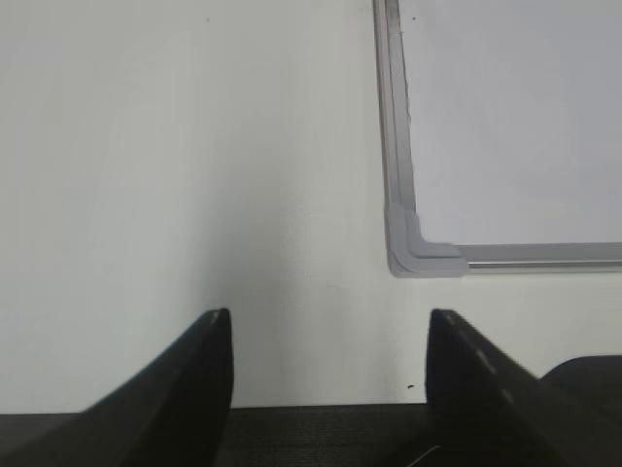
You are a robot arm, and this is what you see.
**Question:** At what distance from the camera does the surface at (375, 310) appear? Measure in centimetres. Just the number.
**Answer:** 32.5

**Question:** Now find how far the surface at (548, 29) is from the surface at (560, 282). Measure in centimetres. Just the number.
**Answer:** 20.5

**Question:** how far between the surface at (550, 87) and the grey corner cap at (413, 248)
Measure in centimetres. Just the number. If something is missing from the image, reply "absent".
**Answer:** 16.9

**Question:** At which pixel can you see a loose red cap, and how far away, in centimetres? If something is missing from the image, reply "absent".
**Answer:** absent

